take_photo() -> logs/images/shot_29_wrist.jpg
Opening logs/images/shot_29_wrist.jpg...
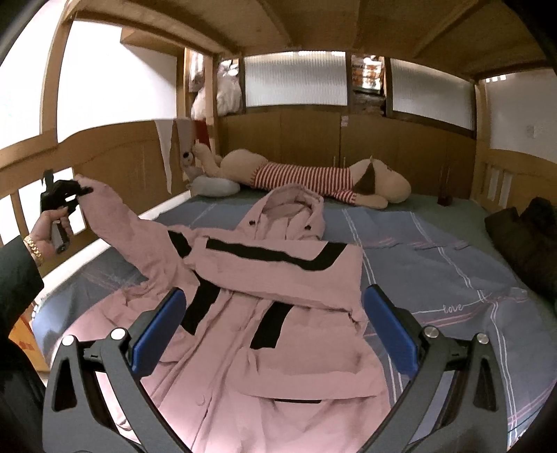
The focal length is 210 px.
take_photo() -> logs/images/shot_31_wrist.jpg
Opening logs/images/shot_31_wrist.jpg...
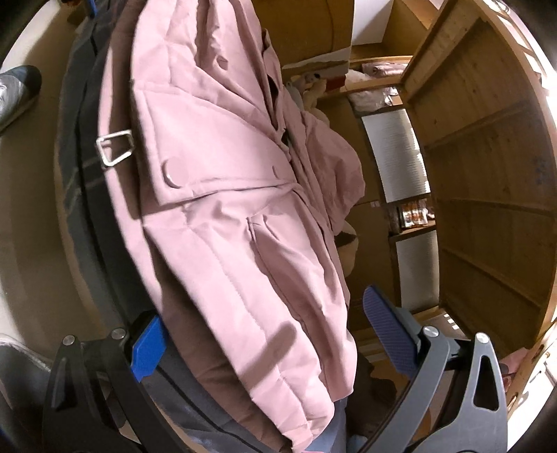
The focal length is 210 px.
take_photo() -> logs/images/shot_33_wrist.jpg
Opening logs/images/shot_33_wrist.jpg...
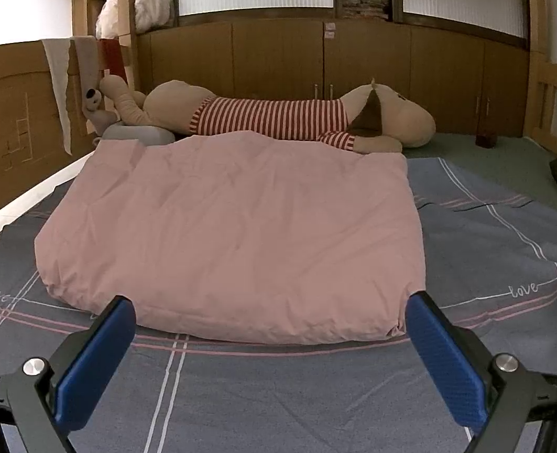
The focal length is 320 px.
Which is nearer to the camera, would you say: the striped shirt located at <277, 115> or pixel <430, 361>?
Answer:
pixel <430, 361>
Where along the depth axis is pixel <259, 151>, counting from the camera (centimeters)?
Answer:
49.5 centimeters
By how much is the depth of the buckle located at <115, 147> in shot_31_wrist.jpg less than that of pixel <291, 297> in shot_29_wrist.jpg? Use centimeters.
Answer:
30.4 centimeters
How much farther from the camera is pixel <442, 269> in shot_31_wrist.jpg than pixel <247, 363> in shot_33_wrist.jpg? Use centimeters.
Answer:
96.5 centimeters
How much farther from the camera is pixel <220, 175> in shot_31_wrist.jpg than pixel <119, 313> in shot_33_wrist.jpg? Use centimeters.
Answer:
2.8 centimeters
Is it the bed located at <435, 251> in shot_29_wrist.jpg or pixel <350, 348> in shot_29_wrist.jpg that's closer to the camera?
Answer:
pixel <350, 348> in shot_29_wrist.jpg
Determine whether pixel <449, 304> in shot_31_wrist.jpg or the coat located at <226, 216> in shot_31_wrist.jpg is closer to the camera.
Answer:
the coat located at <226, 216> in shot_31_wrist.jpg
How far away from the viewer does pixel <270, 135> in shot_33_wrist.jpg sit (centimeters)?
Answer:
103.4 centimeters
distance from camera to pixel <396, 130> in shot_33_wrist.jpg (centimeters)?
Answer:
95.5 centimeters
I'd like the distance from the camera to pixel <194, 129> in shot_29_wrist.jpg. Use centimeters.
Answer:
109.8 centimeters
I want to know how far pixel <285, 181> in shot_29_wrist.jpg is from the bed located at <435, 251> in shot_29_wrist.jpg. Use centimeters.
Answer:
76.8 centimeters
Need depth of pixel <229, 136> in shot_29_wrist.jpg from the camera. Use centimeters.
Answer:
136.1 centimeters
